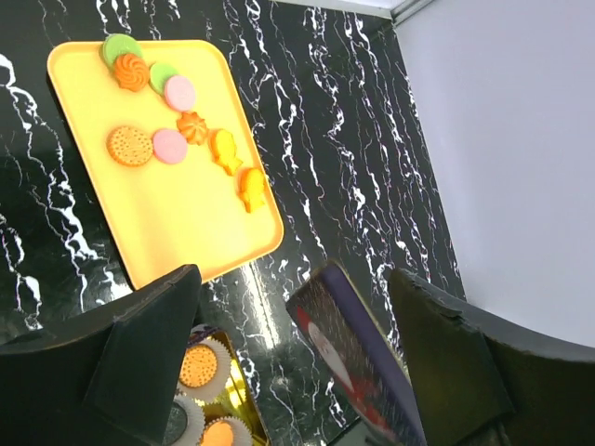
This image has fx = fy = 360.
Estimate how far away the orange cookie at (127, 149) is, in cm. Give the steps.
Real span ≈ 4.7 cm
Endpoints: (123, 165), (135, 128)
Span in pixels = √((135 − 123)² + (165 − 128)²) = 39 px
Distance = focal length × real span ÷ span in pixels = 360 × 4.7 ÷ 39 = 43.4 cm
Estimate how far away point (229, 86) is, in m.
0.517
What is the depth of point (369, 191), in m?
0.682
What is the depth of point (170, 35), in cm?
48.1
